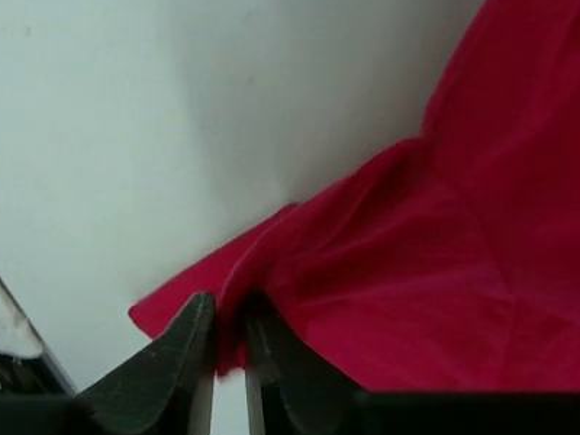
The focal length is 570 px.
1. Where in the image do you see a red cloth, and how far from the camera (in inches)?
[522, 196], 5.5 inches
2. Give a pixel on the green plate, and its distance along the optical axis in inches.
This image doesn't seem to have a green plate in it.
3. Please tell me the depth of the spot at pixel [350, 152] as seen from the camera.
It's 6.3 inches away.
